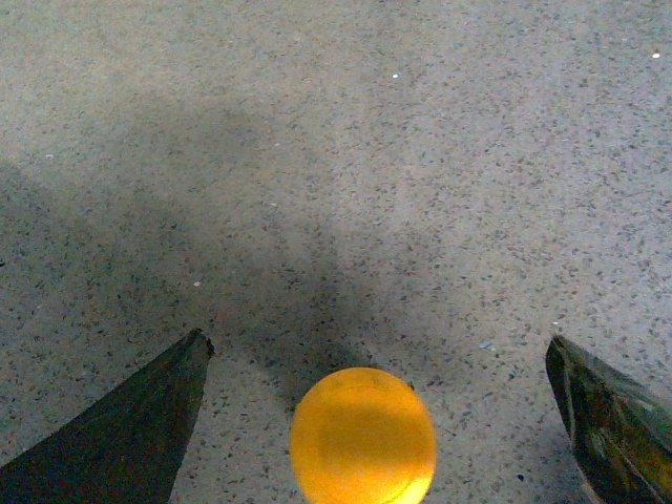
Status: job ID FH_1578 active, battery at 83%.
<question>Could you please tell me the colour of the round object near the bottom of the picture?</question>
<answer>The round object is orange.</answer>
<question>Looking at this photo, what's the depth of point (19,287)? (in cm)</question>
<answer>About 21.4 cm.</answer>
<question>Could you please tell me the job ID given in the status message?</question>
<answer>The job ID is FH_1578.</answer>
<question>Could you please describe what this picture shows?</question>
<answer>The picture shows a round orange object on a speckled grey surface, with two dark gripper fingers reaching in from the lower left and lower right.</answer>
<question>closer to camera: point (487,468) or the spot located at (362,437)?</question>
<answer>The spot located at (362,437).</answer>
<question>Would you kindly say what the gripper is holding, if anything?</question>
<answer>The gripper's fingers are apart and don't appear to be holding anything.</answer>
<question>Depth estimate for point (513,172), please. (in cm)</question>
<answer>About 22.9 cm.</answer>
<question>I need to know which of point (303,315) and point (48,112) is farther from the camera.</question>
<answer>Point (48,112).</answer>
